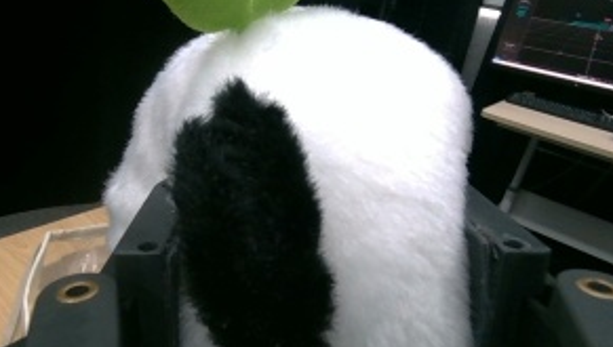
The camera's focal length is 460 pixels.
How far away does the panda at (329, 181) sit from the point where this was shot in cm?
7.2 cm
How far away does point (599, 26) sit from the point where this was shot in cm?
157.9 cm
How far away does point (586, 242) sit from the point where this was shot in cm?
177.9 cm
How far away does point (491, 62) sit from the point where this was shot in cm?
179.2 cm
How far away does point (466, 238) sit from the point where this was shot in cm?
8.0 cm
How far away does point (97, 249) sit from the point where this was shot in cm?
41.7 cm
